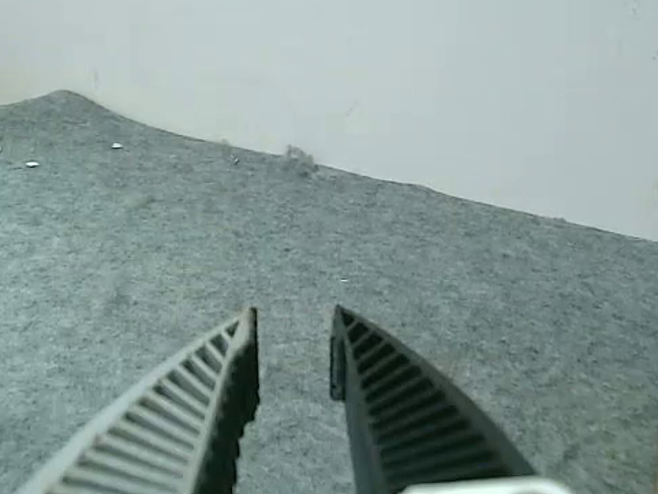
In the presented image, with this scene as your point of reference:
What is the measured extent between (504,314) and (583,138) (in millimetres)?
150

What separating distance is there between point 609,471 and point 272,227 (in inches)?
8.64

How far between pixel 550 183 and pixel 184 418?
0.38 meters

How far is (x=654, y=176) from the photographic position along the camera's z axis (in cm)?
40.8

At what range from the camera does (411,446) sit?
0.08 meters

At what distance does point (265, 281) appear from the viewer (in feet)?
1.11

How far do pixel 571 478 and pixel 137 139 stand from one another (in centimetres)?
35.8

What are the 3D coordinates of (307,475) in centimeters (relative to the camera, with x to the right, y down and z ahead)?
(-0.8, 9.0, 24.7)

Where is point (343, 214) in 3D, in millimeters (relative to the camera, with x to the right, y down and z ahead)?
(9, -21, 400)

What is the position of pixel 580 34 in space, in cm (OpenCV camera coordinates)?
(15.5, -13.1, 37.7)

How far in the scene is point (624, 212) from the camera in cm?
42.3

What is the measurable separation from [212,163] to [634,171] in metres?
0.29

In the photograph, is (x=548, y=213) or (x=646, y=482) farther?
(x=548, y=213)

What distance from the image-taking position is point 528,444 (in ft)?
0.88

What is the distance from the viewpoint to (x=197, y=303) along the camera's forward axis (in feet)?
1.05

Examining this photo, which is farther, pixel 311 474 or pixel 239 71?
pixel 239 71

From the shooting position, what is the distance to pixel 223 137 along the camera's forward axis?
0.48 m

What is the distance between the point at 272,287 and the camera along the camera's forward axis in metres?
0.34

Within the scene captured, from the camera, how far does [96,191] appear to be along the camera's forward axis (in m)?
0.39

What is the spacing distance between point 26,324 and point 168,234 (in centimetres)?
9.5
